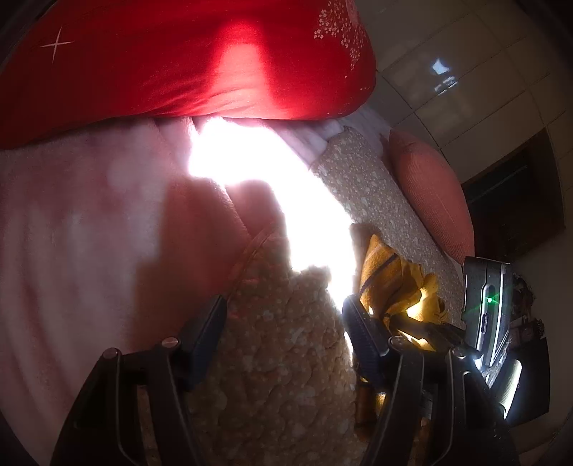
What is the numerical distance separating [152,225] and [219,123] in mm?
124

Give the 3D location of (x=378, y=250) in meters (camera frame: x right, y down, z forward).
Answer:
(0.110, 0.013, 0.244)

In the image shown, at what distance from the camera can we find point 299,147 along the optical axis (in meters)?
0.270

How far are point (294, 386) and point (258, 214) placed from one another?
0.135m

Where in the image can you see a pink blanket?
(72, 233)

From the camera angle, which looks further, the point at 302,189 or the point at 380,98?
the point at 380,98

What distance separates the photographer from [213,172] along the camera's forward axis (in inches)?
6.62

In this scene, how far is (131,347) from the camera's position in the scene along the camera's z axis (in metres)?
0.086

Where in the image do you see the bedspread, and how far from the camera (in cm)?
(279, 376), 12.5 cm

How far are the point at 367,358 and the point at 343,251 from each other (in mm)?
159

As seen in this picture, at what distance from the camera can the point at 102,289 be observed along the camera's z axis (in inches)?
3.49

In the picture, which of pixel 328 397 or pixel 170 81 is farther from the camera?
pixel 328 397

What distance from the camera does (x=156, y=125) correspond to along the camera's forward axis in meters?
0.150

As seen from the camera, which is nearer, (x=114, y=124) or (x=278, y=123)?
(x=114, y=124)

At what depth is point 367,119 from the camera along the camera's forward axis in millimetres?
754

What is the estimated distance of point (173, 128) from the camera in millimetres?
157

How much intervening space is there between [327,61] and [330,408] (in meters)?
0.292

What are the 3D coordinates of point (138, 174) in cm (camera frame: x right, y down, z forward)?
(-10.5, -4.7, 12.8)

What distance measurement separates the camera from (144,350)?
9.1 cm
